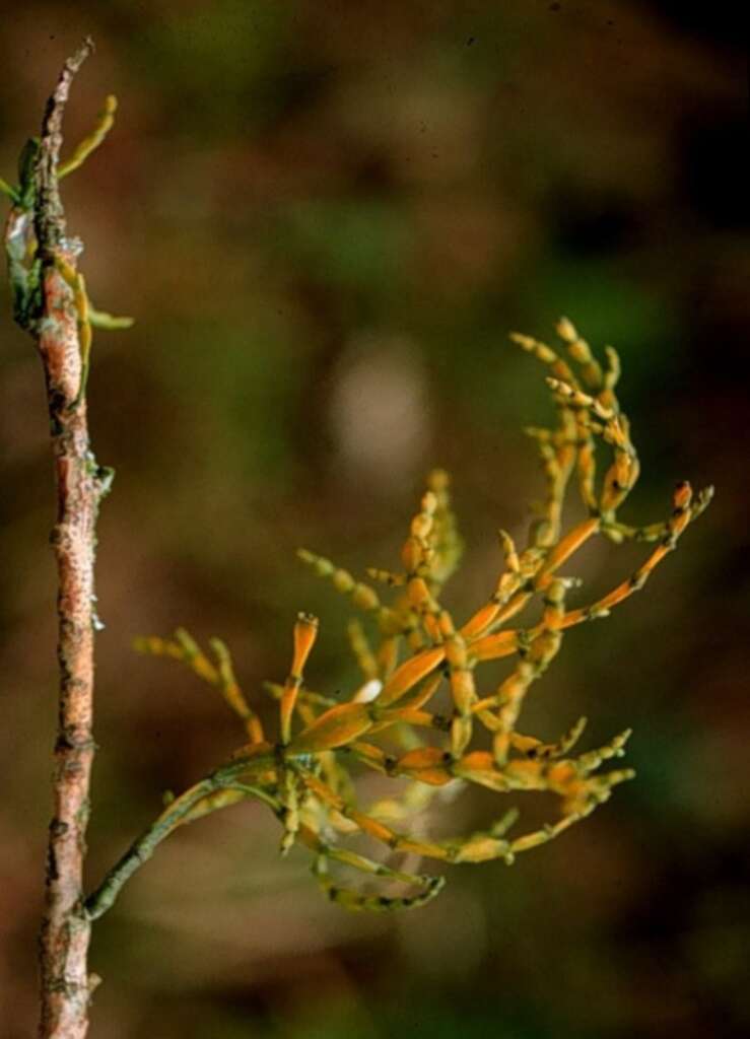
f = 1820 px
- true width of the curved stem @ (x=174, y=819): 0.2 centimeters
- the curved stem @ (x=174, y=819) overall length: 2.4 centimeters
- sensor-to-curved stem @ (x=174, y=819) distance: 18.4 centimeters
